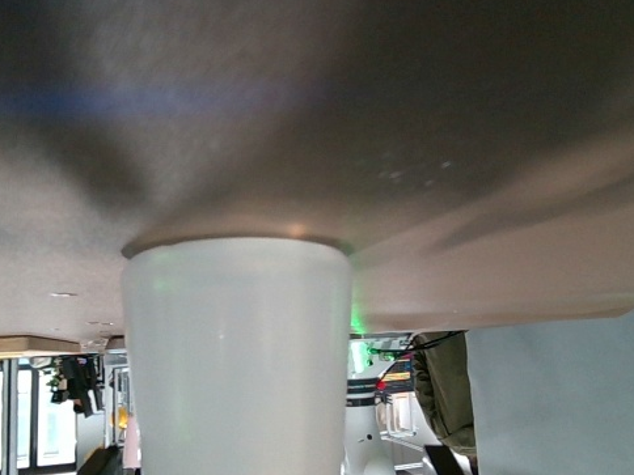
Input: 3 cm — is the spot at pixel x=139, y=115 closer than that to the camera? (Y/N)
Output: N.
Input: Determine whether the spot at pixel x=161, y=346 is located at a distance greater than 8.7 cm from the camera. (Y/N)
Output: Y.
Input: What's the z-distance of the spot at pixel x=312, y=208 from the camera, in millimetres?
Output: Somewhere near 110 mm.
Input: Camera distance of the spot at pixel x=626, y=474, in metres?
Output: Estimated at 1.426 m.
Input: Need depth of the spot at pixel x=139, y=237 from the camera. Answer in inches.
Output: It's about 5.0 in away.
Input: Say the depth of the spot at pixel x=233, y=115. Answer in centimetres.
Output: Around 6.6 cm.
